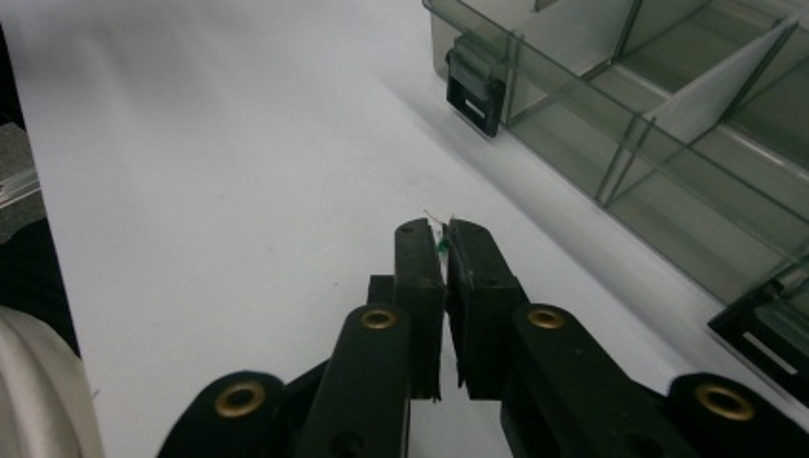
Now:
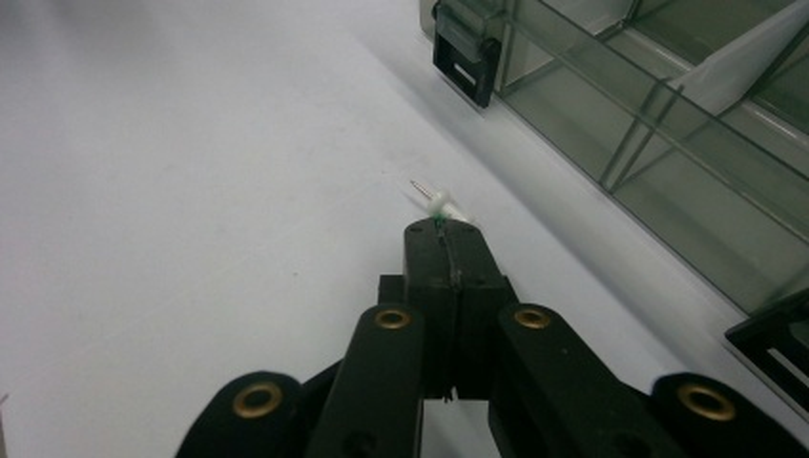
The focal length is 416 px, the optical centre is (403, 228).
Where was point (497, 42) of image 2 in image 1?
[501, 83]
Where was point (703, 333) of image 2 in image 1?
[689, 323]
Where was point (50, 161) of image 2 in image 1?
[119, 194]
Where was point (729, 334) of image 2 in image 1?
[711, 323]
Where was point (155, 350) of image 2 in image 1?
[219, 351]
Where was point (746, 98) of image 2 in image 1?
[721, 121]
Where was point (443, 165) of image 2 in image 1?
[459, 187]
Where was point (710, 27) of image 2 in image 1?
[686, 62]
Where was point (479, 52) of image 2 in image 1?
[487, 91]
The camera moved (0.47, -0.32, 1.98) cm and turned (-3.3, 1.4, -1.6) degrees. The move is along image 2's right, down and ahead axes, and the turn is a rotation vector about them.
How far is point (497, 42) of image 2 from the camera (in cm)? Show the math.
Same point in image 1: (501, 83)
Lens distortion: small
Corrected for the turn = (501, 83) rotated by (3.3, -1.4, 1.6) degrees = (497, 59)
Shift in y = 59 − 42 = 17 px
Pixels from centre = 59 − 228 = -169 px
Depth = (focal length × move down − pixels from centre × move ahead) / shift = (416 × (-0.32) − (-169) × 1.98) / 17 = (-133.12 − (-334.62)) / 17 = 201.5 / 17 = 11.9 cm
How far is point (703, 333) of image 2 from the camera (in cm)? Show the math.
Same point in image 1: (689, 323)
Lens distortion: small
Corrected for the turn = (689, 323) rotated by (3.3, -1.4, 1.6) degrees = (669, 304)
Shift in x = 669 − 703 = -34 px
Pixels from centre = 669 − 403 = 266 px
Depth = (focal length × move right − pixels from centre × move ahead) / shift = (416 × 0.47 − 266 × 1.98) / (-34) = (195.52 − 526.68) / (-34) = -331.16 / (-34) = 9.7 cm
